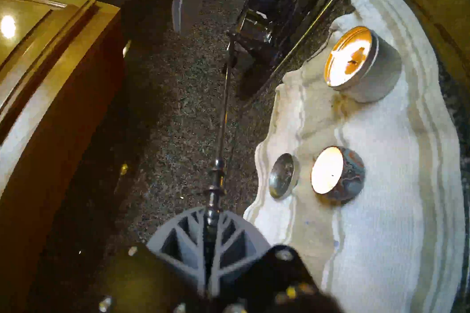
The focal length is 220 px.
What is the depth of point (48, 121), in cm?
39.5
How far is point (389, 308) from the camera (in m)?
0.135
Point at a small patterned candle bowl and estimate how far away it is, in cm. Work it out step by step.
Location: (338, 170)
Edge pixels: (332, 200), (344, 147)
Size in the image = sqrt((344 - 332)**2 + (200 - 147)**2) = 54 px
Real size ~ 5.8 cm
Depth = focal length * real size / size in the image = 220 * 5.8 / 54 = 23.6 cm
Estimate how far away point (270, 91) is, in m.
0.613
